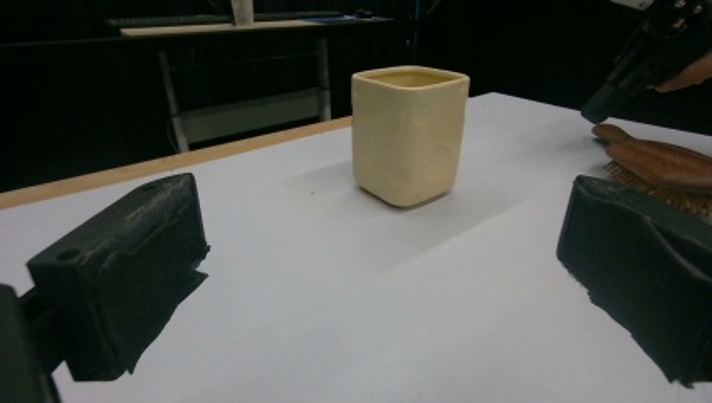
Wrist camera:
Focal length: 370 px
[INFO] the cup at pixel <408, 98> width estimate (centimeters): 10
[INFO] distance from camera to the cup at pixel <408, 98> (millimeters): 278
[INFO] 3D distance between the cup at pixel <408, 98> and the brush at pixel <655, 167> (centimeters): 22
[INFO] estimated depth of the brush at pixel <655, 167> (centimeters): 31
